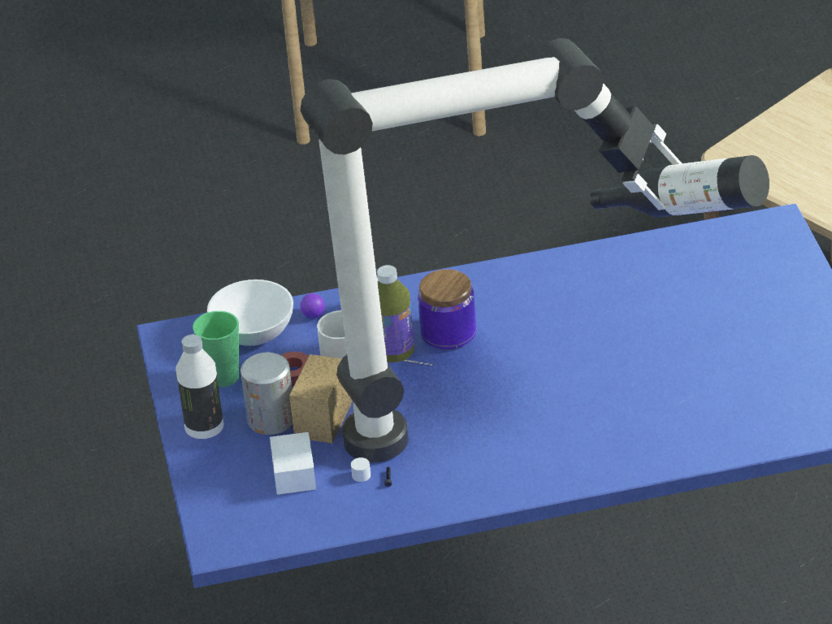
Between the spot at pixel (628, 224) and the box @ (292, 463), the lens is nearest to the box @ (292, 463).
The distance between the camera and the spot at pixel (322, 398) comes out to 439 cm.
The segment joining the spot at pixel (396, 378) and the box @ (292, 463) has a length of 20 cm.
The range from the camera to the bowl @ (255, 309) is 469 cm.
Along the camera's viewing axis, the spot at pixel (251, 289) is 469 cm out.
In camera coordinates, the spot at pixel (140, 75) has a depth of 654 cm.
Relative to the camera, the bottle @ (695, 188) sits at a depth of 433 cm.
